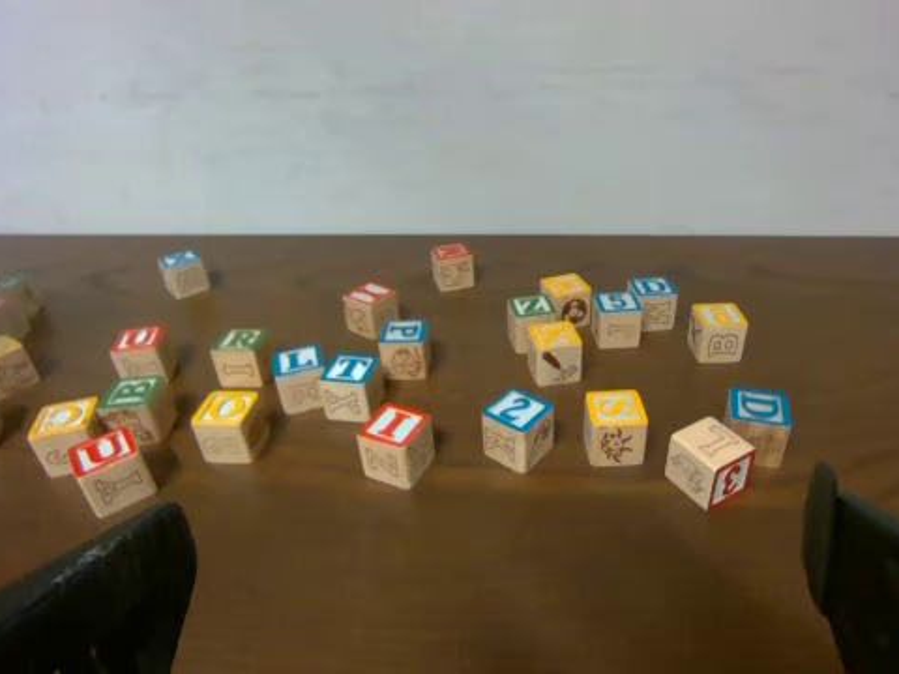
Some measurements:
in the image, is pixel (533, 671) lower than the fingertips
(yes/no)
Yes
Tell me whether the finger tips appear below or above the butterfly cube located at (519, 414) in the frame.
Below
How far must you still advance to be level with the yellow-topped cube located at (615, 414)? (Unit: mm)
208 mm
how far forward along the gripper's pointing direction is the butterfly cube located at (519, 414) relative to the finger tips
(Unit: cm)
21.0 cm
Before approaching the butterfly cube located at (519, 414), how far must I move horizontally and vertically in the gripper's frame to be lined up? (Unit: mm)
12 mm right, then 105 mm down
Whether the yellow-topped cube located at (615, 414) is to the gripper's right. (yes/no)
Yes
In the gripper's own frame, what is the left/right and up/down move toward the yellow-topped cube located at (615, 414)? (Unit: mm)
63 mm right, then 103 mm down
